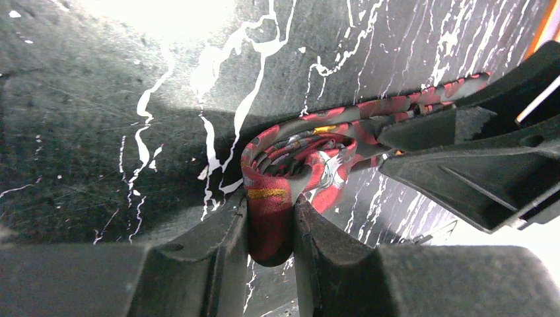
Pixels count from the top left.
Looking through the camera, the surface at 302,49 is about 152 millimetres away.
Looking through the camera, the surface at 460,104 is about 201 millimetres away.
Looking through the camera, the surface at 375,62 is about 203 millimetres away.
